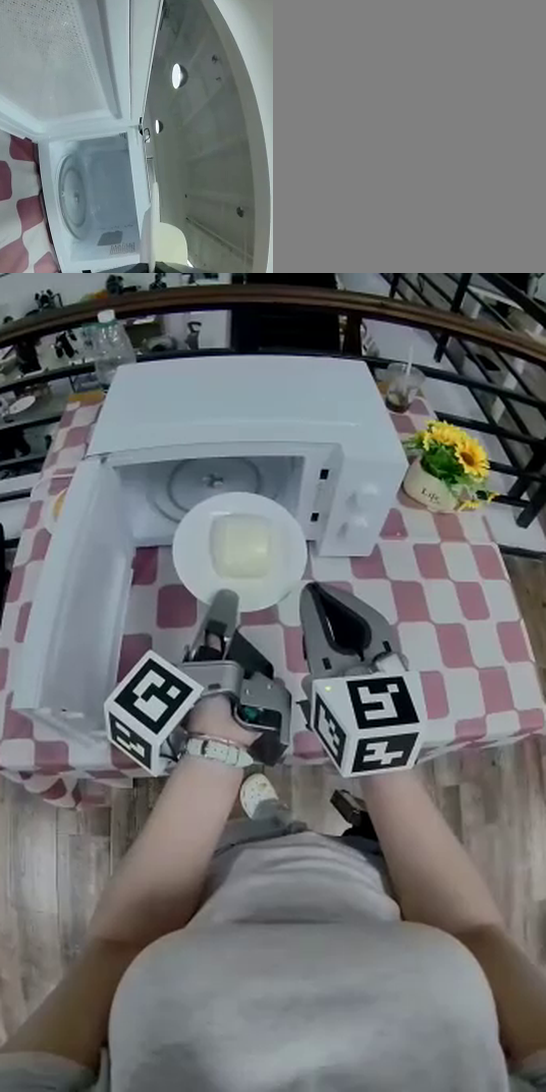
What distance separates the surface at (256, 68) from the camera in metres? No need to be exact. ~1.4 m
Report the depth value at the surface at (159, 44). Answer in metres. No need to be exact. ~5.7 m
So how far away from us is the surface at (213, 77) in this picture in metres? No need to be exact. ~3.7 m
Depth-wise, the surface at (226, 81) or the surface at (31, 121): which comes first? The surface at (31, 121)
In terms of distance from the camera, does the surface at (103, 82) exceed the surface at (7, 149)? Reply YES or NO. NO
What is the direct line distance between the surface at (256, 68) and the surface at (226, 81) in metres? No need to be exact. ~2.0 m
